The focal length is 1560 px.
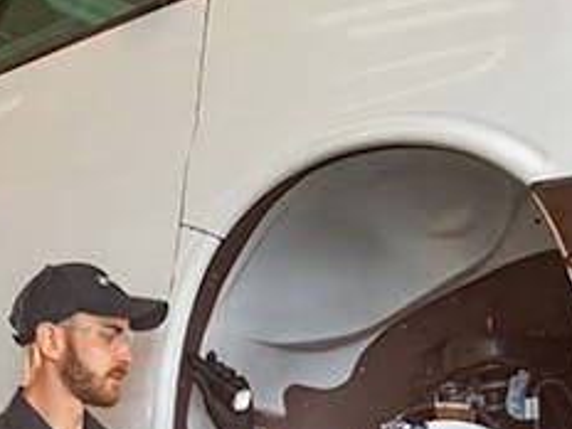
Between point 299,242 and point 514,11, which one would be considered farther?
point 299,242

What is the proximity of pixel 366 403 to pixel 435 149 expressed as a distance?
554 mm

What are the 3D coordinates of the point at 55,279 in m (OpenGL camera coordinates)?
(-0.39, -0.11, -2.63)

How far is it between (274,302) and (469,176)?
16.9 inches

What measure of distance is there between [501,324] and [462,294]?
9 cm

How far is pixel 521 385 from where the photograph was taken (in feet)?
8.12

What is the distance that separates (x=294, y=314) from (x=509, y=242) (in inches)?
17.3

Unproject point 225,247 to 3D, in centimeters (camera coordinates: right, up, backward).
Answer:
(-10, -6, -264)

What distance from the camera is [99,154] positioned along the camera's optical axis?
2.87 meters

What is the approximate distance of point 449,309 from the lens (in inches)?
105

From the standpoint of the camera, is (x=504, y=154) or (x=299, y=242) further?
(x=299, y=242)

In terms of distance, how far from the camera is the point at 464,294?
2.64 m

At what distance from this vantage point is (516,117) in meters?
2.31

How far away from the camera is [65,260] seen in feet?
9.35

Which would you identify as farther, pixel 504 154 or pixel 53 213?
pixel 53 213

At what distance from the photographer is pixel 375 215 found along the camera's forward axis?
9.06 feet

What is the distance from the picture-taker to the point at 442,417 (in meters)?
2.39

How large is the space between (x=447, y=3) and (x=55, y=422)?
997 mm

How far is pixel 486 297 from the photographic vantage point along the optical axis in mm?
2623

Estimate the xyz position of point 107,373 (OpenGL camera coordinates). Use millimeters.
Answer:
(-303, -270, -2638)

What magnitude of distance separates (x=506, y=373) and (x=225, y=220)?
20.6 inches
